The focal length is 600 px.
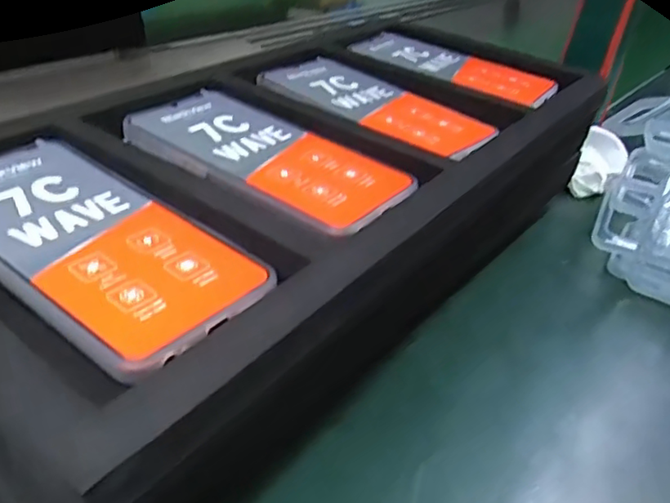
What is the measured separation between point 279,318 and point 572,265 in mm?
327

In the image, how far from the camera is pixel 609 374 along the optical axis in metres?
0.38

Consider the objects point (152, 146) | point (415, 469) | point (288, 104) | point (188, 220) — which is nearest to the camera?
point (188, 220)

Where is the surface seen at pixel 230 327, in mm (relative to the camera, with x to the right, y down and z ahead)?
(-39, 28, 222)

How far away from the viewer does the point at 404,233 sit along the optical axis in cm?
26.9

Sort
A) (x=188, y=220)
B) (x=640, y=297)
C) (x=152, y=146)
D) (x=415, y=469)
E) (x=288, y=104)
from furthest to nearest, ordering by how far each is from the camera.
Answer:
1. (x=640, y=297)
2. (x=288, y=104)
3. (x=152, y=146)
4. (x=415, y=469)
5. (x=188, y=220)

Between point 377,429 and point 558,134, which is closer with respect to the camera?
point 377,429

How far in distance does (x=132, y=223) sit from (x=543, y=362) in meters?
0.26

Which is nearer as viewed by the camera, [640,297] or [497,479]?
[497,479]

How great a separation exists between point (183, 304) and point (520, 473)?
19.6 centimetres

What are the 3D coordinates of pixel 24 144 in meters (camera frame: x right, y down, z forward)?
(-0.162, -0.056, 0.314)

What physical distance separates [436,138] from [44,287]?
24.6cm

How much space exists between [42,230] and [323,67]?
10.35 inches

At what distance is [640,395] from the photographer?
371 millimetres

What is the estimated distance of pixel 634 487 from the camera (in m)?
0.32

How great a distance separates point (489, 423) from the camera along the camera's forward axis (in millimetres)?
330

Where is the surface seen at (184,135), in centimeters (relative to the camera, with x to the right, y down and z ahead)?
(-8.6, -6.6, 34.5)

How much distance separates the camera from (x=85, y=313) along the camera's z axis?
0.22 metres

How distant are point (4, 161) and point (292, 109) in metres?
0.17

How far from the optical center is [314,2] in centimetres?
260.6

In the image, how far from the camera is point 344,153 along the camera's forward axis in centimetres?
34.6

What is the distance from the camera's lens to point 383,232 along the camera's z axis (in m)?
0.27

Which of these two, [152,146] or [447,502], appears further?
[152,146]
